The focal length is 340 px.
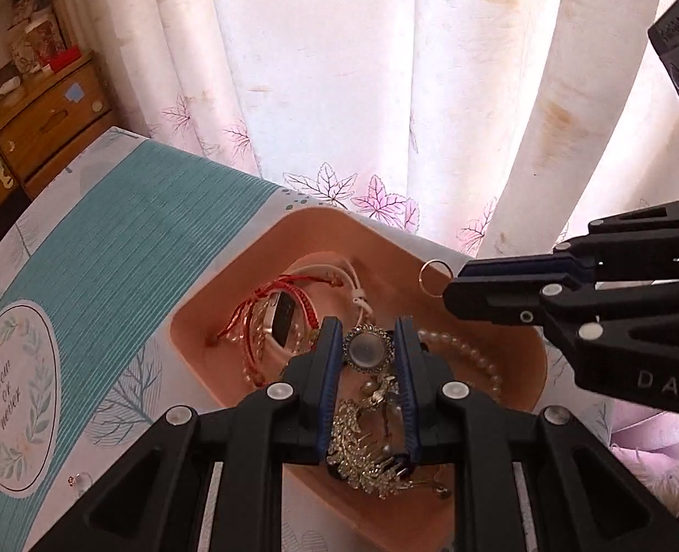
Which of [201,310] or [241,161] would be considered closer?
[201,310]

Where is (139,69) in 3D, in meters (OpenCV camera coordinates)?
(-0.398, -0.374, 0.474)

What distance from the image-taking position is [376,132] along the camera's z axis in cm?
37.0

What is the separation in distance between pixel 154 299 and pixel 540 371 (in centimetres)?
26.5

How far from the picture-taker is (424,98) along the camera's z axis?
0.237 m

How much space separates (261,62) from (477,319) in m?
0.325

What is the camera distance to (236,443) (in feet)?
0.209

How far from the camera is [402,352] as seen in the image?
0.102 metres

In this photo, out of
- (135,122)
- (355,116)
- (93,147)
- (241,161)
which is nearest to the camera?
(355,116)

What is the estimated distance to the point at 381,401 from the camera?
0.176 meters

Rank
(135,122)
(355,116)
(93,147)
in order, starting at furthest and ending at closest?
(135,122)
(93,147)
(355,116)

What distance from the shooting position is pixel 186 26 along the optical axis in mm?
341

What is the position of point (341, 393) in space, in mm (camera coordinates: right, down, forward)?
(0, 69, 191)

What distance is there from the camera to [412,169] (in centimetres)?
30.5

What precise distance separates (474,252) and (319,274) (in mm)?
228

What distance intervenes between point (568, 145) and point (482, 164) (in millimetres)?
108

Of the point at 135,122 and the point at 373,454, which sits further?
the point at 135,122

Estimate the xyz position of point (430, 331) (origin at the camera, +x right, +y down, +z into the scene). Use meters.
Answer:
(0.053, 0.033, 0.190)

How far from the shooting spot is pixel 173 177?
0.316 meters

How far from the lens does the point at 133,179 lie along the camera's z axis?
0.323 metres

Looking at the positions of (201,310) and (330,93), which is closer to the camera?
(201,310)

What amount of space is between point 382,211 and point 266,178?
17.8cm

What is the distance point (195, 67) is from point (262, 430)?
51.3 cm
